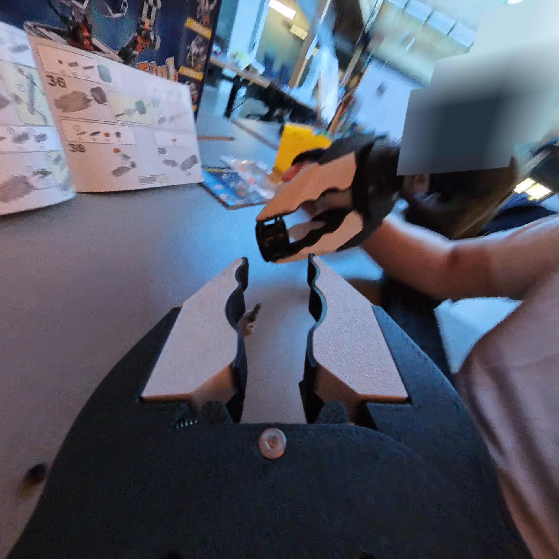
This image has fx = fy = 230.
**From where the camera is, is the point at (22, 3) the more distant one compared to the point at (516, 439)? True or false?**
false

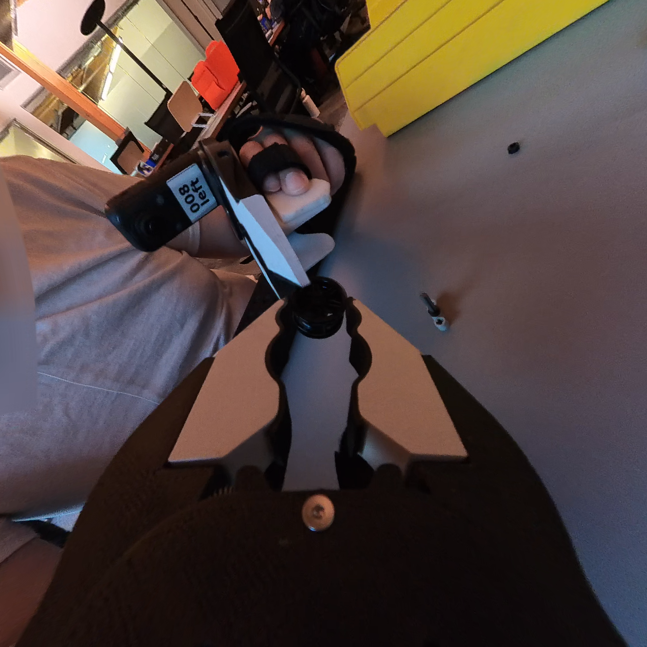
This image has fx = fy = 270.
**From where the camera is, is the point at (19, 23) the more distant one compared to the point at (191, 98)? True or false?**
true

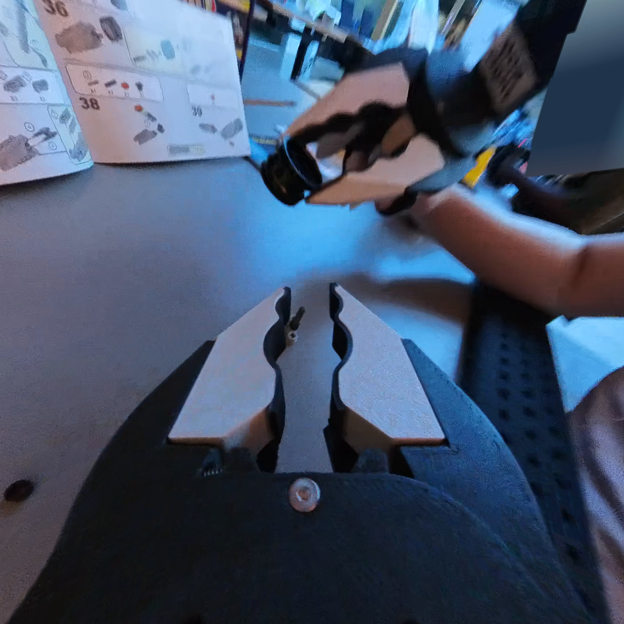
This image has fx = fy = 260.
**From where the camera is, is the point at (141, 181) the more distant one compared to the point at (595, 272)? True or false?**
false

